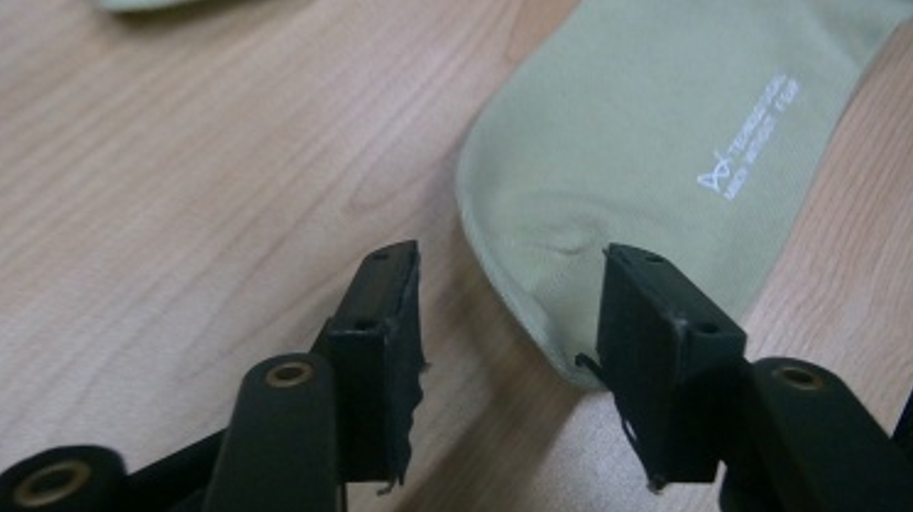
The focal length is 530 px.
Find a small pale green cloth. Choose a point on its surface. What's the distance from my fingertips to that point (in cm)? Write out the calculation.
Where the fingertips would meet: at (508, 305), depth: about 11.4 cm
Small pale green cloth: at (647, 138), depth: about 13.6 cm
Ahead = object depth - fingertip depth = 13.6 - 11.4 = 2.2 cm
Right of the fingertips: about 3.8 cm
Down from the fingertips: about -4.1 cm
Straight-line distance = sqrt(ahead^2 + right^2 + down^2) = sqrt(2.2^2 + 3.8^2 + (-4.1)^2) = 6.0 cm
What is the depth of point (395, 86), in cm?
13.5
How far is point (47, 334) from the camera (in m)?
0.105
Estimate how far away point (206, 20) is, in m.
0.135
